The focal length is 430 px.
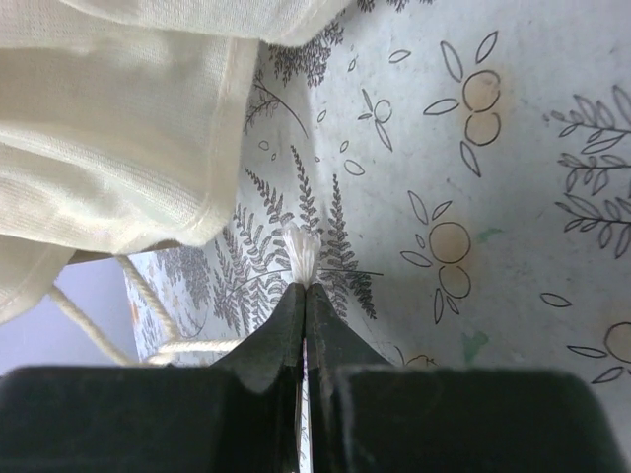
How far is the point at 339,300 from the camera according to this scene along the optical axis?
152 mm

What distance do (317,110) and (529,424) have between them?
0.425ft

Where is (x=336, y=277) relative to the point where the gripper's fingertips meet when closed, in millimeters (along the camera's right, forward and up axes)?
(11, 3, 5)

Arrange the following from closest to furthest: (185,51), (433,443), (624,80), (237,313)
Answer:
(433,443), (624,80), (185,51), (237,313)

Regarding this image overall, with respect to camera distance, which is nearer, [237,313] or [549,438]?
[549,438]

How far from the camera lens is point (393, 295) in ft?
0.423

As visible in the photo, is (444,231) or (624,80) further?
(444,231)

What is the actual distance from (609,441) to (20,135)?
126mm

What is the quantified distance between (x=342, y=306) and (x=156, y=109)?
88 millimetres

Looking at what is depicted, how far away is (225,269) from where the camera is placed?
240 mm

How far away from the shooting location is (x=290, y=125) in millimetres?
163

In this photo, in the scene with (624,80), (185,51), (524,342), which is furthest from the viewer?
(185,51)

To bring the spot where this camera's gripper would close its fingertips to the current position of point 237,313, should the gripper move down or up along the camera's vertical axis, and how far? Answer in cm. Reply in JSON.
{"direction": "down", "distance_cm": 2.3}

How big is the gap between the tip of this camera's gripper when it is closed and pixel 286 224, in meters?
0.038

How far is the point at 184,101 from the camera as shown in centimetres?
12.5

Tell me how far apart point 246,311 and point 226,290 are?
2.8cm

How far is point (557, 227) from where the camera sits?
8.6 centimetres

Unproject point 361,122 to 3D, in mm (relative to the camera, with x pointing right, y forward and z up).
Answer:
(14, 129, 34)

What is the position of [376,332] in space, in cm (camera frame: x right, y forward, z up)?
(2.0, 13.8, -3.1)

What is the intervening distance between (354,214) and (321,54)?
2.11 inches

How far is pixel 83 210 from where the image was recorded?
0.422 ft

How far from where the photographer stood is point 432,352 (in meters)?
0.119

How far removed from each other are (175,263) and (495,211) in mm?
275

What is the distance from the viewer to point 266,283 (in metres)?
0.199

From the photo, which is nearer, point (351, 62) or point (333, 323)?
point (333, 323)

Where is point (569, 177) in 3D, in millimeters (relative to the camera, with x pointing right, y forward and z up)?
(49, 83, 11)

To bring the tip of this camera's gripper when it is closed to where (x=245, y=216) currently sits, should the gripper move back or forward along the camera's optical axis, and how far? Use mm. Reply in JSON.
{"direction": "forward", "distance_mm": 59}
